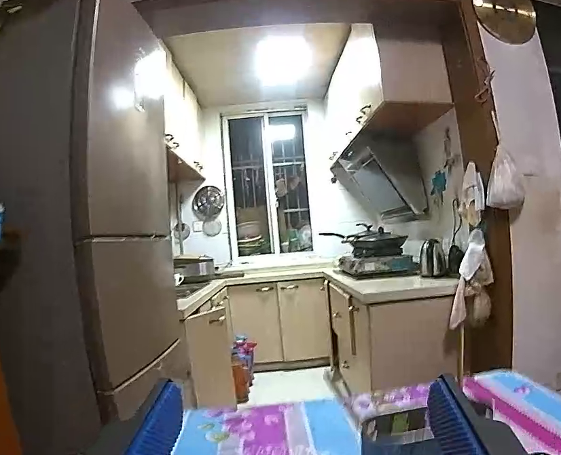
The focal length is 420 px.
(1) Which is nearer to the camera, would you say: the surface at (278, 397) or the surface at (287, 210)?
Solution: surface at (278, 397)
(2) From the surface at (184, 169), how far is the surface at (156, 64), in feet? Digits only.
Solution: 6.0
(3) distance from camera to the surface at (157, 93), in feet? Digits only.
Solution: 4.4
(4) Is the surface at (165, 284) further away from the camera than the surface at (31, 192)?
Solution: yes
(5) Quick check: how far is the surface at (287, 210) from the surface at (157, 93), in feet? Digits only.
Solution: 8.6
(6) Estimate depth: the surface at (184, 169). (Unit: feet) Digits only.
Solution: 10.2
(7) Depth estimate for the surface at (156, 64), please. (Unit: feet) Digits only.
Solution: 4.3
